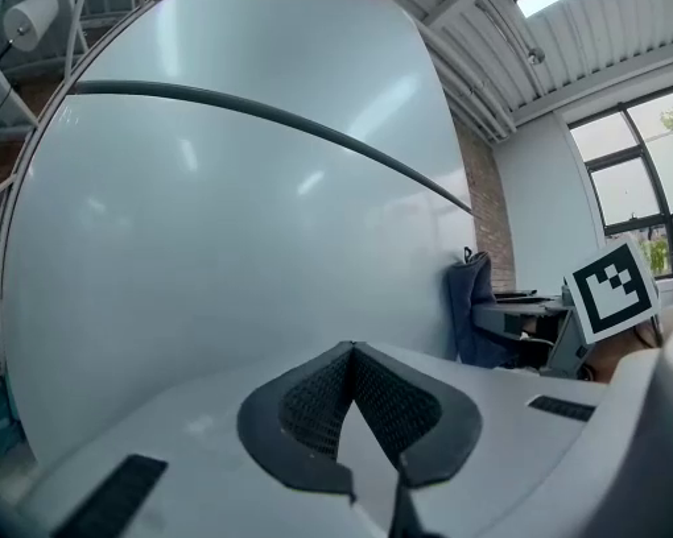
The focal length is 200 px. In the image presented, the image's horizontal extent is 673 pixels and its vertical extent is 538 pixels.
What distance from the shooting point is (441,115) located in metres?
0.286

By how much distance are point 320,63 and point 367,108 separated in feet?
0.242

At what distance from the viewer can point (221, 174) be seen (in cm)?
10.9

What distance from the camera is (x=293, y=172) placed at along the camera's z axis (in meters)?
0.133

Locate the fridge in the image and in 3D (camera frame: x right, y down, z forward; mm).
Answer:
(227,239), at (-65, -17, 112)

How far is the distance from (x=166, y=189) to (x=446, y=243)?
0.278 meters

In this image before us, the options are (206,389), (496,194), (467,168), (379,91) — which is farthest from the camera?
(496,194)

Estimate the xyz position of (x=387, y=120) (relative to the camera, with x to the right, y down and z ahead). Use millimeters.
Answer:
(58, -172, 191)

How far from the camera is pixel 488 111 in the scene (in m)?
1.543

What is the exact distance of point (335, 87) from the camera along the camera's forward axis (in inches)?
6.20

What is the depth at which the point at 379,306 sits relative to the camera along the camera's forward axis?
16.6cm

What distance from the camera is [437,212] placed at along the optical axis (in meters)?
0.225

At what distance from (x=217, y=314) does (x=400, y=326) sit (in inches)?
5.85

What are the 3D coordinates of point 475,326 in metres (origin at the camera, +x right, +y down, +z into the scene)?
(0.166, 0.074, 0.210)

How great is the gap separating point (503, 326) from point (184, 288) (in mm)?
268

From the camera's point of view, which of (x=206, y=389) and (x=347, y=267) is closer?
(x=206, y=389)

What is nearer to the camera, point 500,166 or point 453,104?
point 453,104

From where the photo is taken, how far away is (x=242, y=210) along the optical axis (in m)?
0.116
